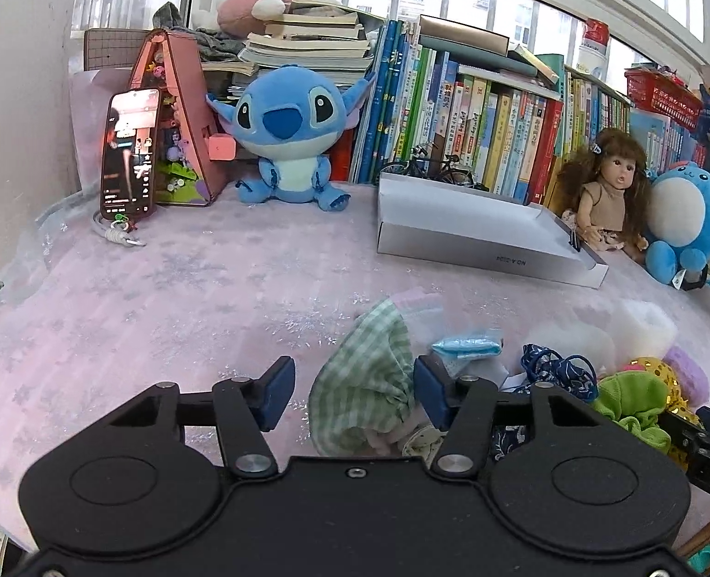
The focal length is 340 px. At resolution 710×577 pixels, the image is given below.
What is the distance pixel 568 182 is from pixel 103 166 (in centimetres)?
72.5

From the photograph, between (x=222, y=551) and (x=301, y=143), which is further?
(x=301, y=143)

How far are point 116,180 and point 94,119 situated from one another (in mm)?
155

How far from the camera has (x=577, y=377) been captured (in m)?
0.173

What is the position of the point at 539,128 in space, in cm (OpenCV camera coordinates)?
(34.3, -29.6, 52.4)

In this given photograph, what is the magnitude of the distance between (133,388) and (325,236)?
0.259 metres

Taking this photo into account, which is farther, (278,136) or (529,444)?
(278,136)

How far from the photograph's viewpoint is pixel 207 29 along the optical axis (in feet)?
1.535

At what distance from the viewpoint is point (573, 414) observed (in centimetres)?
7.5

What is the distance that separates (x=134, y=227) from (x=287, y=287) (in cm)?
22.7

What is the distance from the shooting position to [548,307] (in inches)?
12.44

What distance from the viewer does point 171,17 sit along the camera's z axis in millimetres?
430

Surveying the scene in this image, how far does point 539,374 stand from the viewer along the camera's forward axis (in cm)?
18.2

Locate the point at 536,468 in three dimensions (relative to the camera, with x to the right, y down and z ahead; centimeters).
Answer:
(3.5, 3.5, 5.3)

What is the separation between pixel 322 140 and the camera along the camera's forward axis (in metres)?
0.400

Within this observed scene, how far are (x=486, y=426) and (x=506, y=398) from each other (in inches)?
0.81

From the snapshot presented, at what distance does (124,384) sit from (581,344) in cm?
31.1

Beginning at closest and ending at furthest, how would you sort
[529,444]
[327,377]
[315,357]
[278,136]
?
1. [529,444]
2. [327,377]
3. [315,357]
4. [278,136]

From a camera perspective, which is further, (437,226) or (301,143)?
(437,226)

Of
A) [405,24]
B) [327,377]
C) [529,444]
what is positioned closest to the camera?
[529,444]

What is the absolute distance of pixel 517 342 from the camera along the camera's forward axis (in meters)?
0.266

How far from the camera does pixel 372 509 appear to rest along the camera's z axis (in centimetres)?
4.9

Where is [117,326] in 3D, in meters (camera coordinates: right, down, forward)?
(-0.182, 0.030, 0.217)
